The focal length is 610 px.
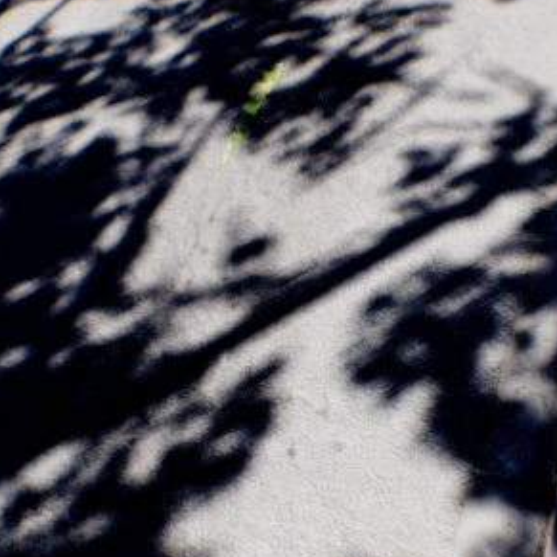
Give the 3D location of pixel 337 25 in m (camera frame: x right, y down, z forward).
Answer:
(0.48, -1.80, 4.93)

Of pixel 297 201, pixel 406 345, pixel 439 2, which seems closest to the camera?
pixel 406 345

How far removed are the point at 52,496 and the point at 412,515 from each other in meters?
1.72

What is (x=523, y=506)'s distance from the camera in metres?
2.28

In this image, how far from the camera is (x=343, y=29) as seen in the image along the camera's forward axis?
16.0 feet

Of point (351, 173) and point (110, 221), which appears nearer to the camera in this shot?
point (351, 173)

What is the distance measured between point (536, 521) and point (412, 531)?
51 cm

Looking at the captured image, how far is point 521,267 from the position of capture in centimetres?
307

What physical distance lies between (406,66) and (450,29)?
0.46 metres

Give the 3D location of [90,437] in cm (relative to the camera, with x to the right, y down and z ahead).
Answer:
(-92, 81, 312)

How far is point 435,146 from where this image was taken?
3.82 m

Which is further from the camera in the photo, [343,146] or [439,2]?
[439,2]

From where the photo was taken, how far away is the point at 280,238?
144 inches

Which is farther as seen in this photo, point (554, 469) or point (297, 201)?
point (297, 201)

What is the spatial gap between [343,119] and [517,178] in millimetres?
1255

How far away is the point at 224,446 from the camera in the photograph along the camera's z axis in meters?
2.87

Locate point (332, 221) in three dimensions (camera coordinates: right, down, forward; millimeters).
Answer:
(329, -307, 3648)

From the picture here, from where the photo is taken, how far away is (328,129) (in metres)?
4.19

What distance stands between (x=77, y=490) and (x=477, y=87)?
3.35m

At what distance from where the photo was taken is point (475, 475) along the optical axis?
7.96 feet

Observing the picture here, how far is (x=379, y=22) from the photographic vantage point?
482 cm

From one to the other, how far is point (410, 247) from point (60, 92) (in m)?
3.27

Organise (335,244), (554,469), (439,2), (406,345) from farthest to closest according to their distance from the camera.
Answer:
1. (439,2)
2. (335,244)
3. (406,345)
4. (554,469)
